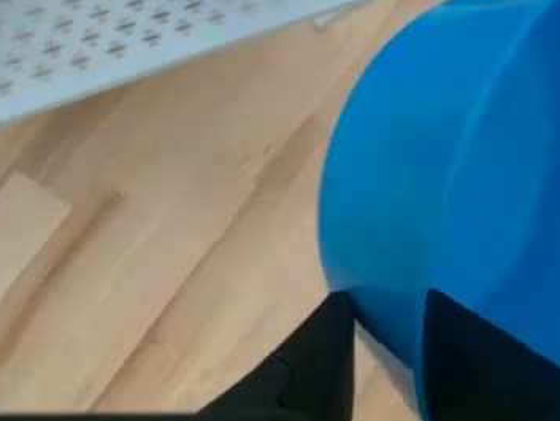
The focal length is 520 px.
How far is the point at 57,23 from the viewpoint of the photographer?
234 mm

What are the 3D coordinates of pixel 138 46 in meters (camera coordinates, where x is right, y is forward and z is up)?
(-0.063, 0.243, 0.074)

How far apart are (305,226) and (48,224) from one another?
18.4cm

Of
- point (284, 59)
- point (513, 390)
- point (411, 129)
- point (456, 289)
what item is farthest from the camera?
point (284, 59)

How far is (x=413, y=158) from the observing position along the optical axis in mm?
87

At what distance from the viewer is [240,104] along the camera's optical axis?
395 millimetres

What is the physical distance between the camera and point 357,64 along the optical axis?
41.7cm

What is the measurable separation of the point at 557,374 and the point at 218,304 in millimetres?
357

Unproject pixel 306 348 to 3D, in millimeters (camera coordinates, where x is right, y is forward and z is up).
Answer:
(4, 76, -20)

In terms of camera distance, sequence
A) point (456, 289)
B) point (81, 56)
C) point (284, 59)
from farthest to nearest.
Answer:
point (284, 59) → point (81, 56) → point (456, 289)

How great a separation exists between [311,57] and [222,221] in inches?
5.70

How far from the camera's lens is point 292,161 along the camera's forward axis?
1.349ft

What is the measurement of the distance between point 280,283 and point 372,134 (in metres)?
0.33

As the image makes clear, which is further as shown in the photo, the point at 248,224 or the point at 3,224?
the point at 248,224

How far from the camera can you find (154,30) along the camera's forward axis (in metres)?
0.24

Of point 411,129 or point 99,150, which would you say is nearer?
point 411,129

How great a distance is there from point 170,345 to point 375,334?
12.95 inches

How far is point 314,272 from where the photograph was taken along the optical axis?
42.8 centimetres

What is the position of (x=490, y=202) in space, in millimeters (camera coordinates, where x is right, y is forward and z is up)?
(61, 143, 2)

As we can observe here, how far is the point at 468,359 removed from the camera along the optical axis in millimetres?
72

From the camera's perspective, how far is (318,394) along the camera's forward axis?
62mm

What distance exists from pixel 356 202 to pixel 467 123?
0.093 feet

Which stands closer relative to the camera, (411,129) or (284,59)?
(411,129)
